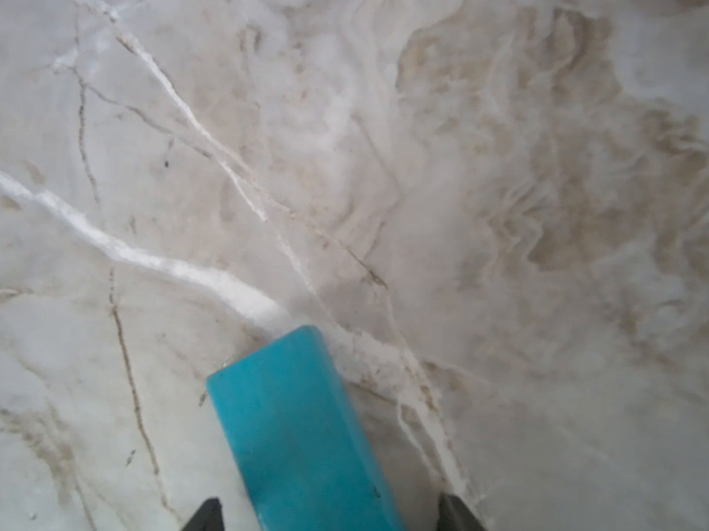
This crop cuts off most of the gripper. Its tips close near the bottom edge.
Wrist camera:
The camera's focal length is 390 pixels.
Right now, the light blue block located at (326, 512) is 0.013 meters from the gripper tips.
